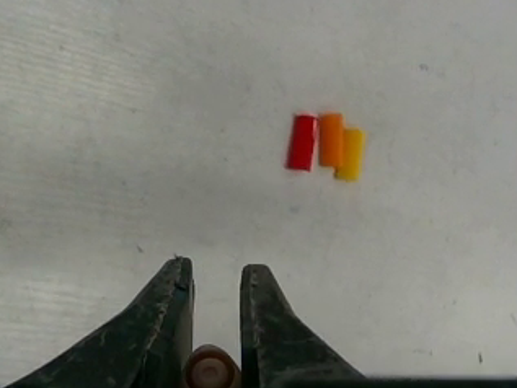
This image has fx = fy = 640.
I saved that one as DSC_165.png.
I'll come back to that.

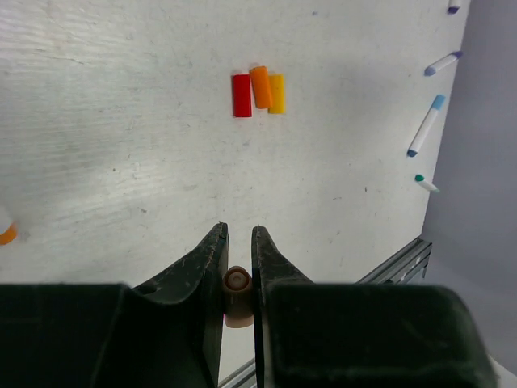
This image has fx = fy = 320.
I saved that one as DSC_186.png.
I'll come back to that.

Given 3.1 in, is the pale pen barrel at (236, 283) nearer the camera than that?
no
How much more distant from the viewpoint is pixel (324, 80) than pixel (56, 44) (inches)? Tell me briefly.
Around 5.9 in deeper.
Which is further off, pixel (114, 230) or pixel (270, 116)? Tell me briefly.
The farther one is pixel (270, 116).
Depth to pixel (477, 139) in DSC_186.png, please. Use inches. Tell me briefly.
Its depth is about 23.3 in.
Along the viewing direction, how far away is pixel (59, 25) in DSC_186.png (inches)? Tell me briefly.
Around 6.0 in.
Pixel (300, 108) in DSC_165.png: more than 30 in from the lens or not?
no
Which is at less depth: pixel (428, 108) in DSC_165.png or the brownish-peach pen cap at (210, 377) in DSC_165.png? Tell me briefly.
The brownish-peach pen cap at (210, 377) in DSC_165.png, it seems.
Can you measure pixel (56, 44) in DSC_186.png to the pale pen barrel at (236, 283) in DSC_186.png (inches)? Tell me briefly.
Best guess: 5.6 in.
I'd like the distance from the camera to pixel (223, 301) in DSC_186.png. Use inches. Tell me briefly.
4.8 in from the camera.
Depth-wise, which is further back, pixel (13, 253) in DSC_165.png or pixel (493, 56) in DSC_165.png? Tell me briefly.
My answer is pixel (493, 56) in DSC_165.png.
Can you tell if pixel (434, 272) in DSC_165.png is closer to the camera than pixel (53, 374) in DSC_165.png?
no
